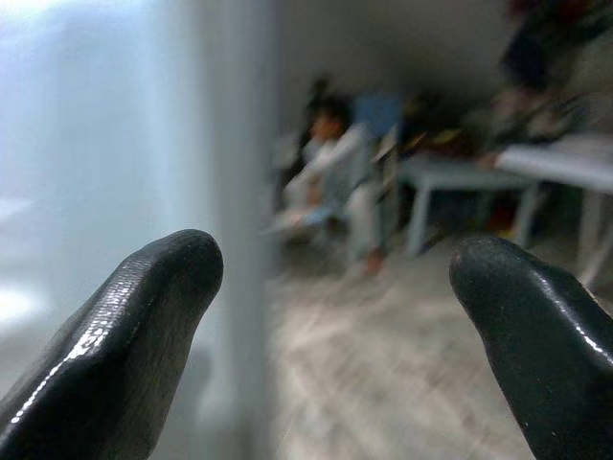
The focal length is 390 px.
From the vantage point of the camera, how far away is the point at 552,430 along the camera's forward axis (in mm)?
67

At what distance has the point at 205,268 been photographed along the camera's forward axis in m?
0.09

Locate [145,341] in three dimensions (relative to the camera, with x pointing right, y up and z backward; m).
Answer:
(-0.027, -0.018, -0.064)

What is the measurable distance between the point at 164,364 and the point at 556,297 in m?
0.07

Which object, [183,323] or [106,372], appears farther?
[183,323]

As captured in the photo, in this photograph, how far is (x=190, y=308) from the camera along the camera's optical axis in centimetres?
8.5

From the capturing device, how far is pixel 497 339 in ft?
0.27

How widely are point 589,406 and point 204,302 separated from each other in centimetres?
7.7

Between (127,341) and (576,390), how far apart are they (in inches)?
2.79

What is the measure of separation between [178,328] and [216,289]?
24 mm

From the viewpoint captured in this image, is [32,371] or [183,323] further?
[183,323]

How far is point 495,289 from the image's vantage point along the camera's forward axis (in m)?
0.09

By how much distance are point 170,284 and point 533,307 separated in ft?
0.22

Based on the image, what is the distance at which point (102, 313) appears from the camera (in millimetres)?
62

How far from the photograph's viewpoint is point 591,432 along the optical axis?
0.196ft

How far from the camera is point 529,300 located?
7.4cm

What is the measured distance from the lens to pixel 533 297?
0.07 meters

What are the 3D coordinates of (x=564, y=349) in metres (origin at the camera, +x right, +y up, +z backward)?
(0.042, -0.020, -0.064)

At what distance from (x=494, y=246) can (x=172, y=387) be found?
7.7cm

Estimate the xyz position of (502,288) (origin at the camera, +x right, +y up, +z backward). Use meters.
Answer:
(0.041, -0.012, -0.083)
